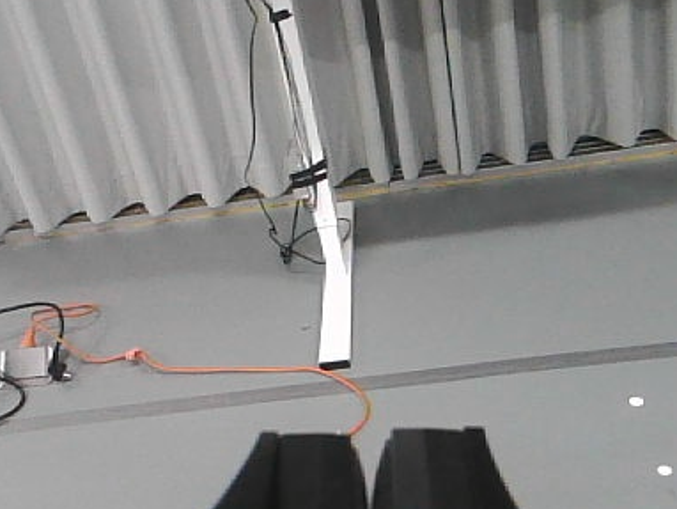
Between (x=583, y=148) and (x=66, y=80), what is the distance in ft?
4.33

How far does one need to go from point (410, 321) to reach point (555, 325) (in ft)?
0.94

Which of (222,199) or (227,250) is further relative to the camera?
(222,199)

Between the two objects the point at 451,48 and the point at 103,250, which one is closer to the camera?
the point at 451,48

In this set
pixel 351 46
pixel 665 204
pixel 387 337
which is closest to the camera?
pixel 387 337

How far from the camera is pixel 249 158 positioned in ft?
7.61

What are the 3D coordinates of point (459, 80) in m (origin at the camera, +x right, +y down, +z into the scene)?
(0.296, -0.422, 2.132)

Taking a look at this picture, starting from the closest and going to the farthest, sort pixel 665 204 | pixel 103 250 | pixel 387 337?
1. pixel 387 337
2. pixel 665 204
3. pixel 103 250

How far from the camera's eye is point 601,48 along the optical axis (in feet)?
6.96

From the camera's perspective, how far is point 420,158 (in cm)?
227.6

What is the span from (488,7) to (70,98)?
3.473 ft

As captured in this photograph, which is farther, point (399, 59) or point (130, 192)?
point (130, 192)

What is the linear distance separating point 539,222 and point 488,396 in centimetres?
62.7

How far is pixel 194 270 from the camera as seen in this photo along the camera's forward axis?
210.2cm

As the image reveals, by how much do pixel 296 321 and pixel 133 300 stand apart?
1.437 feet

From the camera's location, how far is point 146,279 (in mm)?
2110

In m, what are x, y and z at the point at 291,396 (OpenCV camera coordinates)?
(-0.086, 0.261, 1.604)

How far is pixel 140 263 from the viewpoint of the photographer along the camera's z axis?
218.0 cm

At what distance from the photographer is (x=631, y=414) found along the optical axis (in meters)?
1.42

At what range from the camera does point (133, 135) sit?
2256 mm

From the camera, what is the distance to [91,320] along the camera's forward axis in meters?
1.98

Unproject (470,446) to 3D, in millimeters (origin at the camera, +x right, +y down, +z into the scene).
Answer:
(18, 26, 119)

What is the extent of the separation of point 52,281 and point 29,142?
39.2 cm
